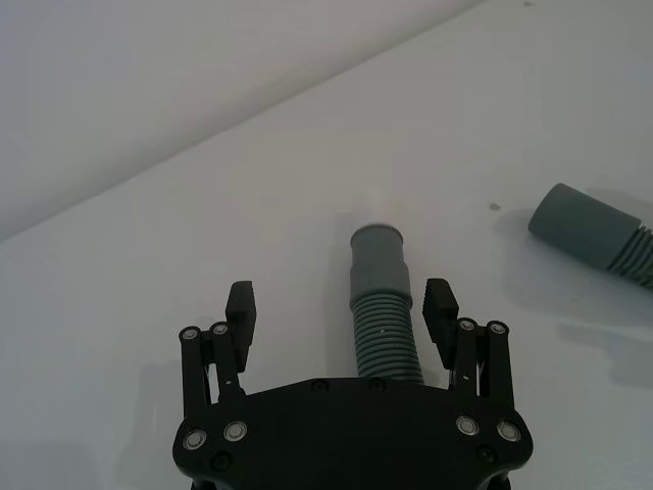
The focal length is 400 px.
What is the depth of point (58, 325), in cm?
16.8
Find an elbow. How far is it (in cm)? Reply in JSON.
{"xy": [383, 306], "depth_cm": 15.9}
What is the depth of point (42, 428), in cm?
14.3
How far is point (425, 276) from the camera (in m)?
0.197
